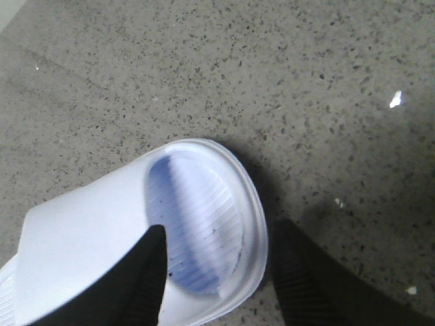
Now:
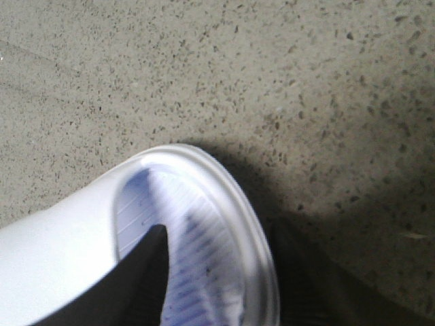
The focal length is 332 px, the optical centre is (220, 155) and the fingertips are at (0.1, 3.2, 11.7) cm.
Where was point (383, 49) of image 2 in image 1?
[343, 88]
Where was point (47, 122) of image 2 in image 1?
[76, 125]
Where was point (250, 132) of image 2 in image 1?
[244, 141]
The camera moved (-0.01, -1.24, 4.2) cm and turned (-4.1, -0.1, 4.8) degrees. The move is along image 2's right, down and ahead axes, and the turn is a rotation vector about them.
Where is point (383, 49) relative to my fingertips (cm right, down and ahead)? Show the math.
In image 1: (343, 88)
Lens distortion: small
Without the rotation = (343, 88) rotated by (4.1, 0.1, -4.8) degrees = (339, 52)
Shift in x = 339 − 383 = -44 px
Pixels from centre = 339 − 220 = 119 px
Depth = (focal length × move right − pixels from centre × move ahead) ÷ shift = (332 × (-0.01) − 119 × 4.2) ÷ (-44) = (-3.32 − 499.8) ÷ (-44) = -503.12 ÷ (-44) = 11.4 cm
Right of the camera = (x − centre x) × depth ÷ focal length = (383 − 220) × 11.4 ÷ 332 = 5.6 cm
Down from the camera = (y − centre y) × depth ÷ focal length = (49 − 155) × 11.4 ÷ 332 = -3.6 cm
From the fingertips = (right, down, depth) − fingertips = (5.6, -3.6, 11.4) − (0.1, 3.2, 11.7) = (5.5, -6.8, -0.3) cm
Would closing now pinch that exact spot? no
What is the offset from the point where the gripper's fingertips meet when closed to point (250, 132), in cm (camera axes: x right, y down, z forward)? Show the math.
In image 1: (244, 141)
Lens distortion: small
Without the rotation = (244, 141) rotated by (4.1, 0.1, -4.8) degrees = (242, 115)
Shift in y = 115 − 132 = -17 px
Pixels from centre = 115 − 155 = -40 px
Depth = (focal length × move down − pixels from centre × move ahead) ÷ shift = (332 × (-1.24) − (-40) × 4.2) ÷ (-17) = (-411.68 − (-168)) ÷ (-17) = -243.68 ÷ (-17) = 14.3 cm
Right of the camera = (x − centre x) × depth ÷ focal length = (250 − 220) × 14.3 ÷ 332 = 1.3 cm
Down from the camera = (y − centre y) × depth ÷ focal length = (132 − 155) × 14.3 ÷ 332 = -1.0 cm
From the fingertips = (right, down, depth) − fingertips = (1.3, -1.0, 14.3) − (0.1, 3.2, 11.7) = (1.2, -4.2, 2.6) cm
Would closing now pinch that exact spot? no
